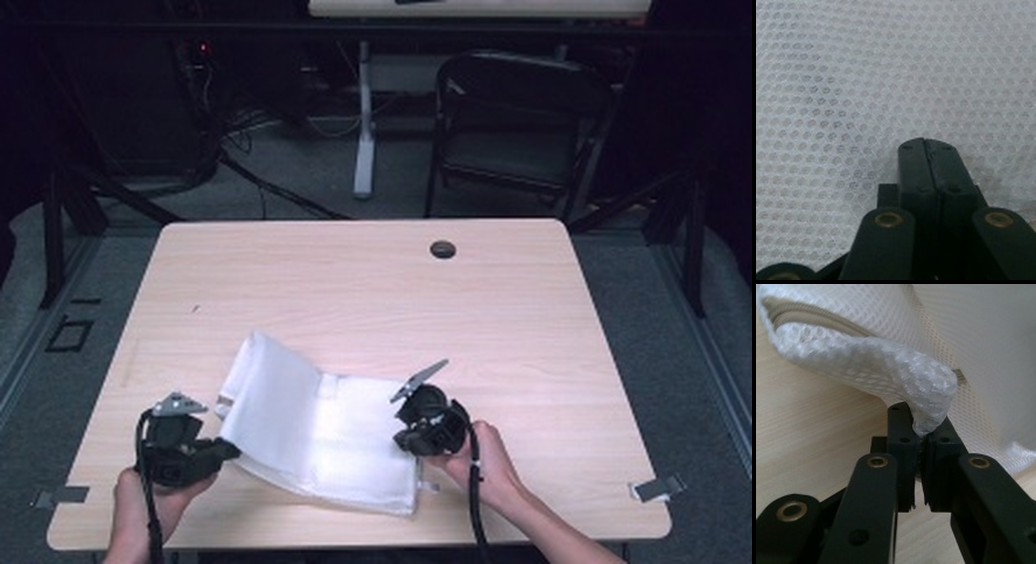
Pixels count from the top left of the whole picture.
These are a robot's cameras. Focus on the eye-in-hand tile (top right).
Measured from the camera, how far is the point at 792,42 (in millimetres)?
112

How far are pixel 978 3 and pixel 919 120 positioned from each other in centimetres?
4.1

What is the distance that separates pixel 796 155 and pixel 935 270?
0.054m

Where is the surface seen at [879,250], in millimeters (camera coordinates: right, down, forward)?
(-3, 21, 61)

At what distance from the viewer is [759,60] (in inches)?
4.48

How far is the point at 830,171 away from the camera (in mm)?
100

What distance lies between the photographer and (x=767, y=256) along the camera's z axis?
9.7 centimetres

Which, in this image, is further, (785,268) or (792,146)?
(792,146)

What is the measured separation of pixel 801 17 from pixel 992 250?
0.095 meters

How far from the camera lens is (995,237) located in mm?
64

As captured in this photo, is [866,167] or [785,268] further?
[866,167]

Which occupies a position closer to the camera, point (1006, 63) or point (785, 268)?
point (785, 268)

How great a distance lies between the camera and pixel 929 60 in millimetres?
105

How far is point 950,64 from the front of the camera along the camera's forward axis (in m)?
0.103

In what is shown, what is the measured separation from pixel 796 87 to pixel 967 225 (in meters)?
0.069

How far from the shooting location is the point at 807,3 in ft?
0.375

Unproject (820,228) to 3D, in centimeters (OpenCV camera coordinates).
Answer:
(-2.2, 2.6, 9.8)
